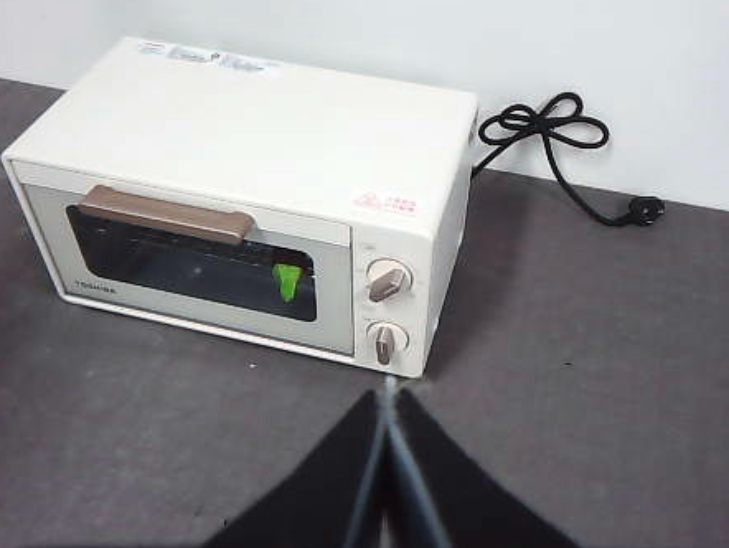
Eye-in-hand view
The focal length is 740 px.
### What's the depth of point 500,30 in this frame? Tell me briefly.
The distance between the lens and point 500,30 is 82.4cm.

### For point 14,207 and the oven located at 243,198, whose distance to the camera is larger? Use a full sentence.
Depth comparison of point 14,207 and the oven located at 243,198: the farther is point 14,207.

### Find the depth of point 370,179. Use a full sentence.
Seen from the camera, point 370,179 lies at a depth of 59.5cm.

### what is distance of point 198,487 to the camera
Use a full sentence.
Seen from the camera, point 198,487 lies at a depth of 62.7cm.

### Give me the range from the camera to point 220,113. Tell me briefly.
The depth at point 220,113 is 66.0cm.

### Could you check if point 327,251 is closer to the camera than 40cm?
Nope.

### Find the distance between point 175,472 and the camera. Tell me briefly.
The z-distance from the camera to point 175,472 is 63.5cm.

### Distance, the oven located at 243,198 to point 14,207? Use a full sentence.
A straight line from the oven located at 243,198 to point 14,207 would be 42.2cm long.

